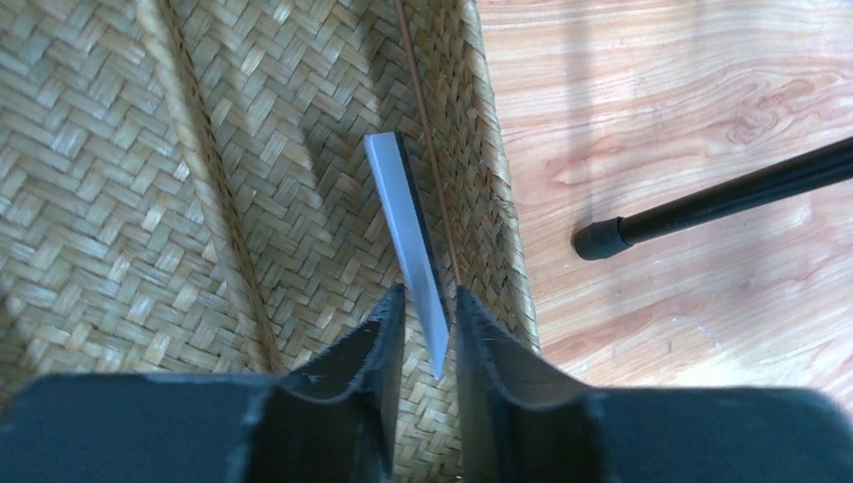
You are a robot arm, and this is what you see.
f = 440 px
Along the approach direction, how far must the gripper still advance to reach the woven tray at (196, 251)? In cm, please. 1.8cm
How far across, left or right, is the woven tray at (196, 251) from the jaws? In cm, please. Left: 8.7cm
